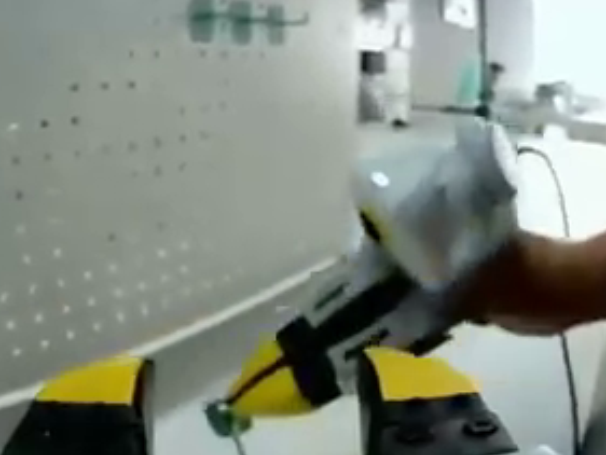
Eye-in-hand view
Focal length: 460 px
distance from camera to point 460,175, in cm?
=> 18.7
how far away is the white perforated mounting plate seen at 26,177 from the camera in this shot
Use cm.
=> 29.0
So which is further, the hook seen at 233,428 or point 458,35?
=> point 458,35
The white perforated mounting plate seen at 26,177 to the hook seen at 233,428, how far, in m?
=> 0.224
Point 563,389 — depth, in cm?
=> 36.0
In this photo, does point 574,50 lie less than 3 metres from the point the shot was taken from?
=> No
